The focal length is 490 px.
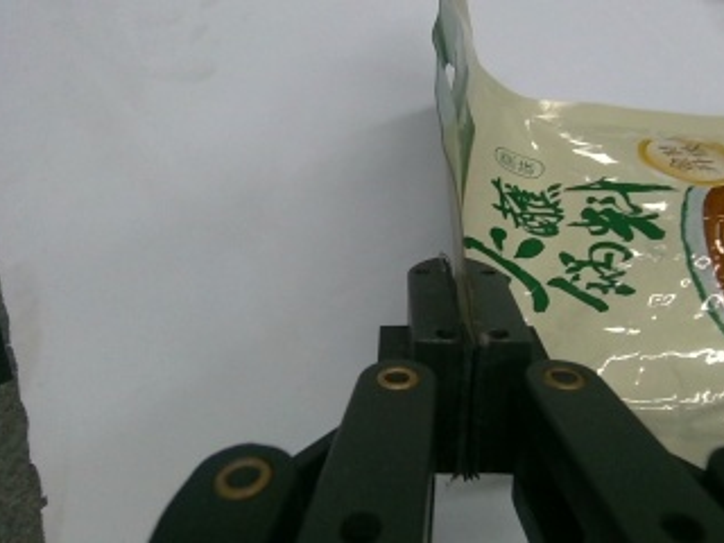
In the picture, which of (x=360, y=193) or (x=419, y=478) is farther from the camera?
(x=360, y=193)

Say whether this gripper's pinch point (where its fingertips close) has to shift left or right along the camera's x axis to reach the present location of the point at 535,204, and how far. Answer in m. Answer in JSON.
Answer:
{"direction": "right", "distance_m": 0.032}

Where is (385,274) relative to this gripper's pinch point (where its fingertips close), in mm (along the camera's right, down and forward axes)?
(-11, -7, 34)

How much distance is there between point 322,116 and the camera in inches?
7.00

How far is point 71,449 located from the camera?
0.128 meters

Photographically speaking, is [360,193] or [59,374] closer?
[59,374]

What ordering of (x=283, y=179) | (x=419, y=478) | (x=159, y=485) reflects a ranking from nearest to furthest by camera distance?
(x=419, y=478), (x=159, y=485), (x=283, y=179)

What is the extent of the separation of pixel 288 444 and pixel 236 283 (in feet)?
0.162

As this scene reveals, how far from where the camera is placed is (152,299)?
0.147m

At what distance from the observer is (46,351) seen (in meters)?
0.141

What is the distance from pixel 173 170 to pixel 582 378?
0.146 m

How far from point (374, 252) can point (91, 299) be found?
0.273ft

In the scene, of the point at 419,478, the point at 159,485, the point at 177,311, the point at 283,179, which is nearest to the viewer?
the point at 419,478

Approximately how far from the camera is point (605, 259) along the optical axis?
12.2 centimetres

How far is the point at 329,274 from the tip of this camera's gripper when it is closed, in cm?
4.5

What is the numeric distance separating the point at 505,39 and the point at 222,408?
171 millimetres

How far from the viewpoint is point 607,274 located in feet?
0.392

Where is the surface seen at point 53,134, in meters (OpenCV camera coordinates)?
(-0.108, -0.048, 0.180)

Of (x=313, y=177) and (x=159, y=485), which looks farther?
(x=313, y=177)

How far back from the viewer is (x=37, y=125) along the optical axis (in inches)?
7.19

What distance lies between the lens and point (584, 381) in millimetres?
70

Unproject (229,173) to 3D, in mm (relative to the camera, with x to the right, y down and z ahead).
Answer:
(-44, -33, 168)

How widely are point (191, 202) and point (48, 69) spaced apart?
92 millimetres

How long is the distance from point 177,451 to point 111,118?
12.2cm

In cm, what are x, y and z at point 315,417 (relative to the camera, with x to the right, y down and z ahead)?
(-1.2, 3.8, 12.8)

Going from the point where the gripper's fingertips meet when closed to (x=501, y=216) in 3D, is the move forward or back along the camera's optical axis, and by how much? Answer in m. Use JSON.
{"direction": "forward", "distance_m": 0.027}

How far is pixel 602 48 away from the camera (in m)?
0.187
